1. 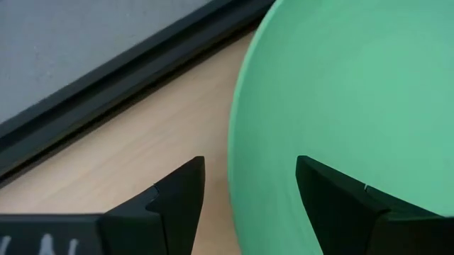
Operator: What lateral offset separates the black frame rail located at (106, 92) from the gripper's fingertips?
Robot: left 2.9 inches
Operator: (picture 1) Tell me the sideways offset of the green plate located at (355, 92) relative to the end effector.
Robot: right 2.7 inches
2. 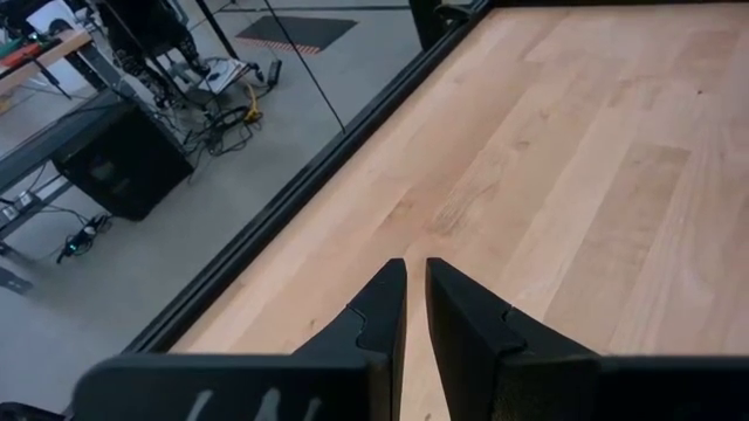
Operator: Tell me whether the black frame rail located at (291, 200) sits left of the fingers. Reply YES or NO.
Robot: YES
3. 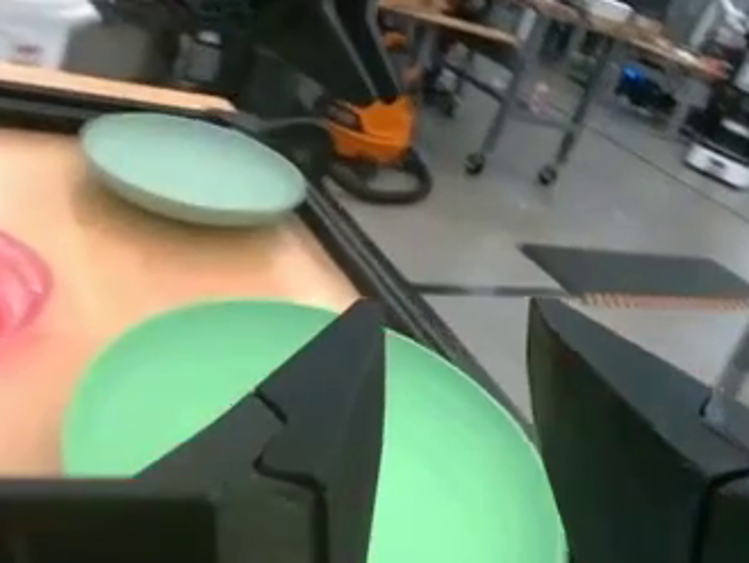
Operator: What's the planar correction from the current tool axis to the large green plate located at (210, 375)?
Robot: left 4.3 inches; down 7.4 inches
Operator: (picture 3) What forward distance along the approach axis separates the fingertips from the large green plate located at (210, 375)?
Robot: about 10.7 inches
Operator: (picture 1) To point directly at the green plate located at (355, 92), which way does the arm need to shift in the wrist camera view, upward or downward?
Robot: up
